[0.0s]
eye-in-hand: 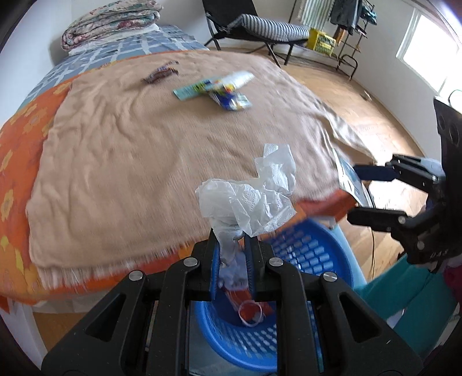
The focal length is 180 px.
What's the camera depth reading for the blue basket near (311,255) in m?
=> ~0.297 metres
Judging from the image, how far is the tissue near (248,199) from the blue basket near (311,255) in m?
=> ~0.274 metres
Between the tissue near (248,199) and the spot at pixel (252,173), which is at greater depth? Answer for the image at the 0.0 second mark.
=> the spot at pixel (252,173)
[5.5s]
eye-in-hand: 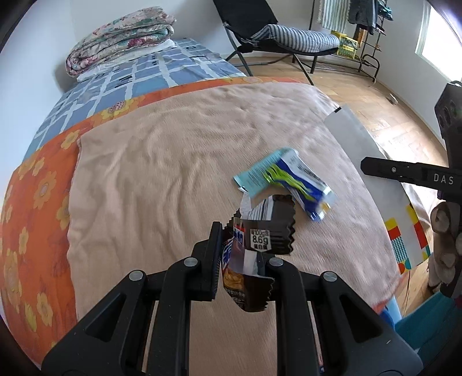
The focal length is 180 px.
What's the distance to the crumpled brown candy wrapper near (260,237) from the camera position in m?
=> ~0.088 metres
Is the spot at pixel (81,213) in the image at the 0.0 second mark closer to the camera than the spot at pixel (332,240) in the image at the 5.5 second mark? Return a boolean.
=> true
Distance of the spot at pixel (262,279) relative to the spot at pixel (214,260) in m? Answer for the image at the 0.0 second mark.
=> ~0.025 metres
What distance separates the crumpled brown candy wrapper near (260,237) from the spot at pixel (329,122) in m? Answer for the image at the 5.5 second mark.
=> ~0.167 metres
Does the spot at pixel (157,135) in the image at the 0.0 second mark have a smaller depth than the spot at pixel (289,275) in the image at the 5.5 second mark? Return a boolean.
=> false
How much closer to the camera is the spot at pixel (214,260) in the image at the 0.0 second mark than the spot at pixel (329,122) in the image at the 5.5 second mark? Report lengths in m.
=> 0.097 metres
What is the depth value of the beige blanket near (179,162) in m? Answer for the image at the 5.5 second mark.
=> ~0.249 metres
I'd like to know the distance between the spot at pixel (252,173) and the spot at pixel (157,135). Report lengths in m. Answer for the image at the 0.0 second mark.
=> ~0.139 metres
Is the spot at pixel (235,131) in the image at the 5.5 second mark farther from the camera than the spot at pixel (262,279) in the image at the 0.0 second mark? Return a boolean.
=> true
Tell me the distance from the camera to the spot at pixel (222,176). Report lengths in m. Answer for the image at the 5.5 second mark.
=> ~0.241 metres
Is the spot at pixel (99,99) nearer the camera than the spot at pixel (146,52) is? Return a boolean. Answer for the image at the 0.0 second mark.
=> true
